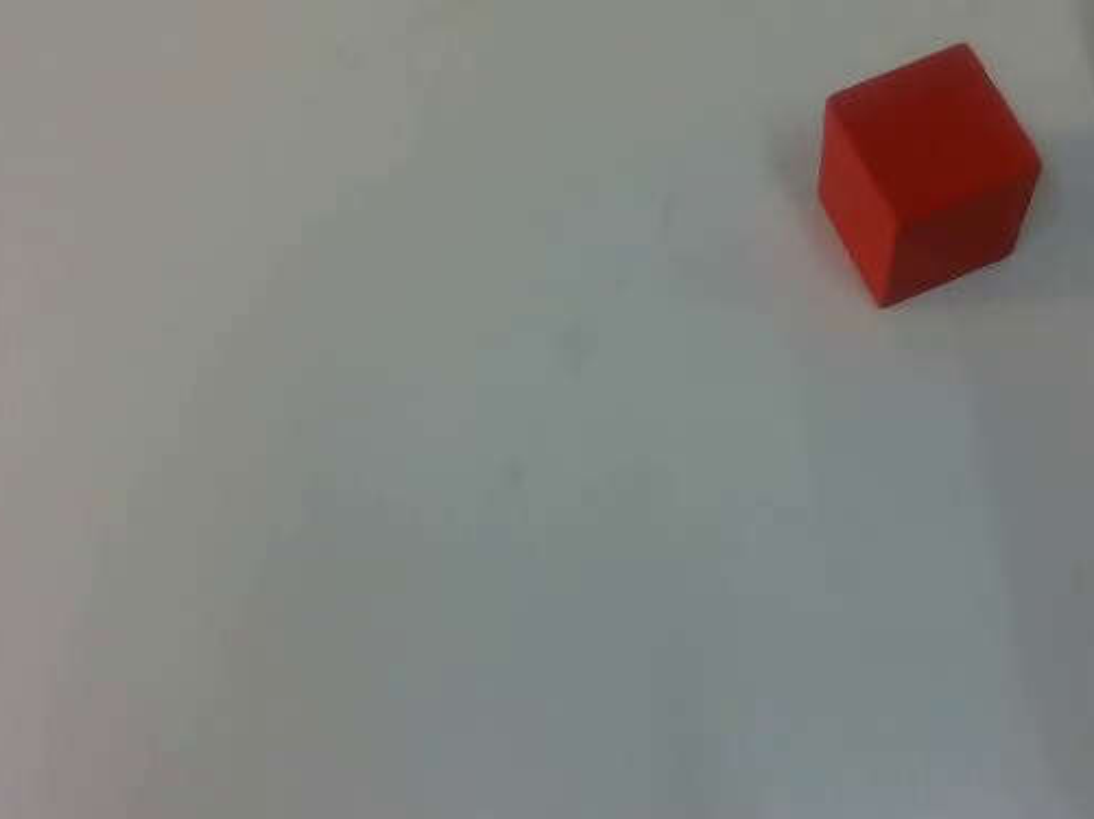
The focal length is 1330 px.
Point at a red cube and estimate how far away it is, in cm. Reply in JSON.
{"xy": [929, 164], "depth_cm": 39.2}
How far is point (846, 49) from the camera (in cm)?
46.8
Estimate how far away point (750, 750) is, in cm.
37.9
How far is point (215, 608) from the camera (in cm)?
40.5
